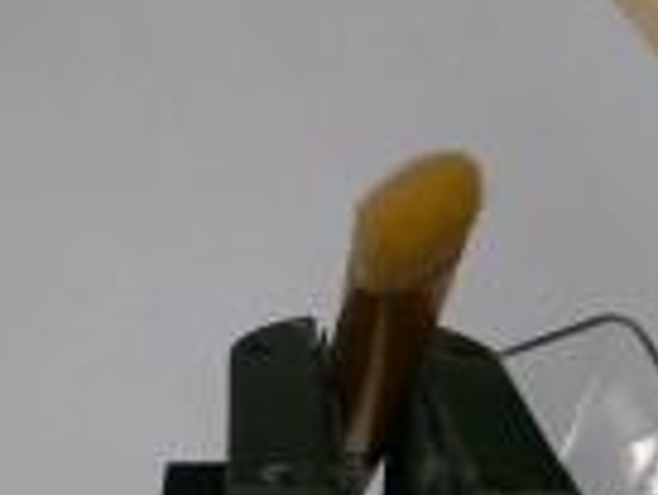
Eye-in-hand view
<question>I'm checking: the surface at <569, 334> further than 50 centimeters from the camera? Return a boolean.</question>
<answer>false</answer>
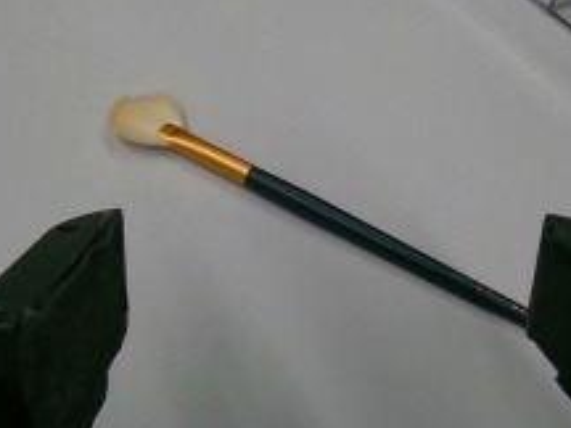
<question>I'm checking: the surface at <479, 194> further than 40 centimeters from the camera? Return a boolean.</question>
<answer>false</answer>
